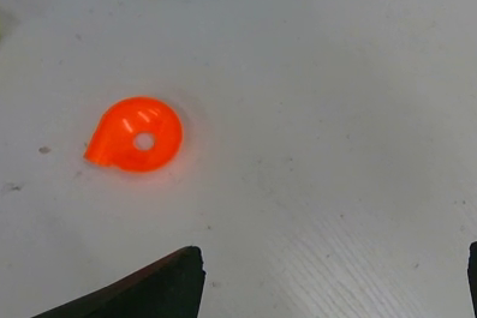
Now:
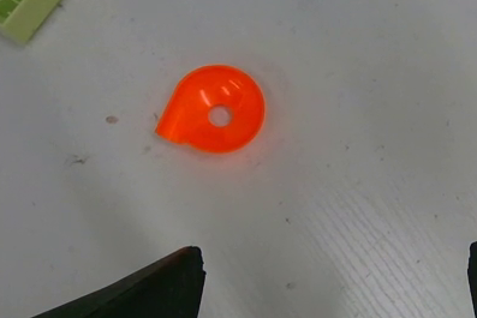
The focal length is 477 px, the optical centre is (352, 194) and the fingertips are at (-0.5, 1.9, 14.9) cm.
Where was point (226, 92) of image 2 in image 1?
[146, 120]
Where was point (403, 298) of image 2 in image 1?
[316, 288]
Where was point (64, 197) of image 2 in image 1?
[2, 221]
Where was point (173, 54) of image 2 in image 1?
[99, 90]
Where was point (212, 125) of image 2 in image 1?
[136, 149]
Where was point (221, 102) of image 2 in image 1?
[143, 128]
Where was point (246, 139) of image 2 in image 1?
[167, 159]
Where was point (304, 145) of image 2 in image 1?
[221, 162]
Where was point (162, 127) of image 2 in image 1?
[91, 153]
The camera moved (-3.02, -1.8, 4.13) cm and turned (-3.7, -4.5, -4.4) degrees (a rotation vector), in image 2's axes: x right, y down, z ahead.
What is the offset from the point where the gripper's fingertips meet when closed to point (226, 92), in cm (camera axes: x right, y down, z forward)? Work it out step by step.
Same point in image 1: (146, 120)
Lens distortion: small
With the camera's turn undone = (146, 120) rotated by (3.7, 4.5, 4.4) degrees = (194, 77)
Parallax in x = 194 - 226 = -32 px
Pixels from centre = 194 - 352 = -158 px
Depth = (focal length × move right - pixels from centre × move ahead) / parallax = (477 × (-3.02) - (-158) × 4.13) / (-32) = (-1440.54 - (-652.54)) / (-32) = -788 / (-32) = 24.6 cm
Right of the camera = (x - centre x) × depth / focal length = (226 - 352) × 24.6 / 477 = -6.5 cm
Down from the camera = (y - centre y) × depth / focal length = (92 - 194) × 24.6 / 477 = -5.3 cm
Offset = (right, down, depth) - fingertips = (-6.5, -5.3, 24.6) - (-0.5, 1.9, 14.9) = (-6.0, -7.2, 9.7) cm
Between the fingers? no
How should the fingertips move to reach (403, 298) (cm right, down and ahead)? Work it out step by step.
Same point in image 1: (316, 288)
Lens distortion: small
With the camera's turn undone = (316, 288) rotated by (3.7, 4.5, 4.4) degrees = (348, 255)
Parallax in x = 348 - 403 = -55 px
Pixels from centre = 348 - 352 = -4 px
Depth = (focal length × move right - pixels from centre × move ahead) / parallax = (477 × (-3.02) - (-4) × 4.13) / (-55) = (-1440.54 - (-16.52)) / (-55) = -1424.02 / (-55) = 25.9 cm
Right of the camera = (x - centre x) × depth / focal length = (403 - 352) × 25.9 / 477 = 2.8 cm
Down from the camera = (y - centre y) × depth / focal length = (298 - 194) × 25.9 / 477 = 5.6 cm
Offset = (right, down, depth) - fingertips = (2.8, 5.6, 25.9) - (-0.5, 1.9, 14.9) = (3.3, 3.7, 11.0) cm
Between the fingers? no
